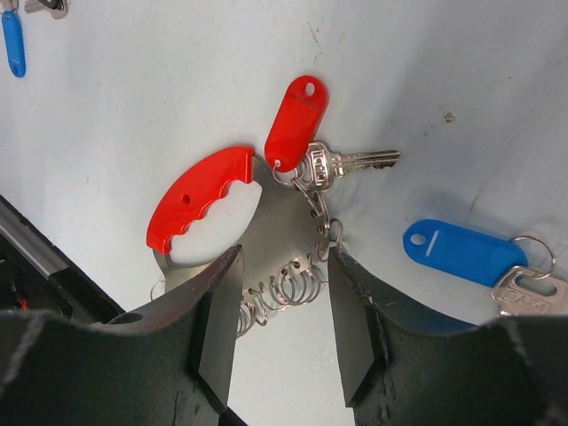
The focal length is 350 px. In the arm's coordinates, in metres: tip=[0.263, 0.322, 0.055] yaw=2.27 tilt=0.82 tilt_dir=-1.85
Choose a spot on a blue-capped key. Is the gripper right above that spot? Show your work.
Blue-capped key: pixel (470, 255)
Spot straight below the gripper: (323, 232)
Error right in the picture ~ 0.069 m
Error up in the picture ~ 0.001 m
Picture right, in the arm's axes = (cos(yaw), sin(yaw)) = (cos(2.27), sin(2.27)) = (-0.644, 0.765)
Picture up, in the arm's axes = (-sin(yaw), cos(yaw)) = (-0.765, -0.644)
Move = error right * picture right + error up * picture up = 0.069 * (-0.644, 0.765) + 0.001 * (-0.765, -0.644) = (-0.045, 0.052) m
Goal = tip + move = (0.263, 0.322) + (-0.045, 0.052) = (0.218, 0.374) m
Length of the move = sqrt((-0.045)**2 + 0.052**2) = 0.069 m
Lined up (within 0.02 m)? 0.069 >= 0.02, so no
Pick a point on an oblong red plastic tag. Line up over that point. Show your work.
Oblong red plastic tag: pixel (304, 102)
Spot straight below the gripper: (323, 232)
Error right in the picture ~ -0.008 m
Error up in the picture ~ 0.065 m
Picture right, in the arm's axes = (cos(yaw), sin(yaw)) = (cos(2.27), sin(2.27)) = (-0.644, 0.765)
Picture up, in the arm's axes = (-sin(yaw), cos(yaw)) = (-0.765, -0.644)
Move = error right * picture right + error up * picture up = -0.008 * (-0.644, 0.765) + 0.065 * (-0.765, -0.644) = (-0.045, -0.048) m
Goal = tip + move = (0.263, 0.322) + (-0.045, -0.048) = (0.218, 0.274) m
Length of the move = sqrt((-0.045)**2 + (-0.048)**2) = 0.066 m
Lined up already (within 0.02 m)? 0.066 >= 0.02, so no
